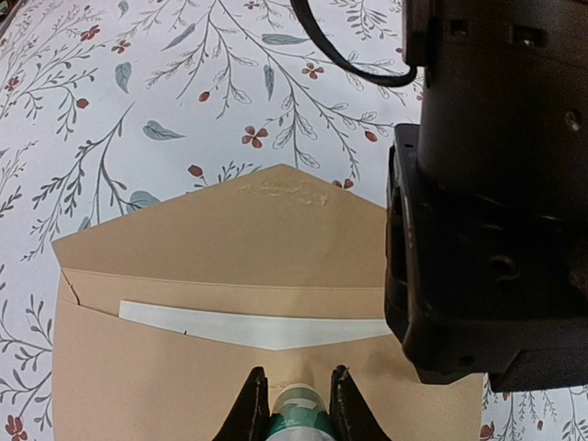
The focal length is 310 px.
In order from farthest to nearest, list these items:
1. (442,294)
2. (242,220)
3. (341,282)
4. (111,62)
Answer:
(111,62) > (341,282) > (242,220) > (442,294)

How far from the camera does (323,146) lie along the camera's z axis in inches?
6.46

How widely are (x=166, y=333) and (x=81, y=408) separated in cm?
6.3

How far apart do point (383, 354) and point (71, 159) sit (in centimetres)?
19.6

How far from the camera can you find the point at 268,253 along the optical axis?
0.400 ft

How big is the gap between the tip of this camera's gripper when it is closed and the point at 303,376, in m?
0.034

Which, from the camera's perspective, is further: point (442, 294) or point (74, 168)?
point (74, 168)

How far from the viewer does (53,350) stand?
113mm

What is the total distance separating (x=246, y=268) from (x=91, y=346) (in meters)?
0.086

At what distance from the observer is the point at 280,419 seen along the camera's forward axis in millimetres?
72

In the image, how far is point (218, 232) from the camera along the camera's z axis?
0.112 metres

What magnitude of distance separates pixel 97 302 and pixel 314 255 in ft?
0.342

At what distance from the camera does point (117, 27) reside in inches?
7.36

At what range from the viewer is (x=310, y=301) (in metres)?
0.135

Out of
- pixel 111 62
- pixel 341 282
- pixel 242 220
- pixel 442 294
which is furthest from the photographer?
pixel 111 62

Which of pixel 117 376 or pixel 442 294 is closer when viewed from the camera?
pixel 442 294

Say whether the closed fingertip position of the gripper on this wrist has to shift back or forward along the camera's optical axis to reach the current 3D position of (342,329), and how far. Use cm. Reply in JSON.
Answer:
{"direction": "forward", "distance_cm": 3.9}

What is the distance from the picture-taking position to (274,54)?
0.185 meters

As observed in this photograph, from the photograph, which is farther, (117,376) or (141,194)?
(141,194)

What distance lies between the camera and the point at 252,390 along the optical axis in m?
0.077

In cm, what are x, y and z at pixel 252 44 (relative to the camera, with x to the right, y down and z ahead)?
(-2.9, -11.6, 18.7)

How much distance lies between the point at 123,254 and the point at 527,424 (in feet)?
0.774

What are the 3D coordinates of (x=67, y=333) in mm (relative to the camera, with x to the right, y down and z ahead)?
(-111, 56, 117)

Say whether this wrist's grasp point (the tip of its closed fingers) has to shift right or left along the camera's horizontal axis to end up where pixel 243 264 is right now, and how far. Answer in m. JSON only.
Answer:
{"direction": "left", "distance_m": 0.022}

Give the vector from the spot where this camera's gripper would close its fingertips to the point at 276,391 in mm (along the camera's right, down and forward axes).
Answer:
(-10, 22, 27)

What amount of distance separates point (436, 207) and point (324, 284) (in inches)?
3.35

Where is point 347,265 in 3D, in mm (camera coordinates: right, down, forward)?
(22, 20, 131)
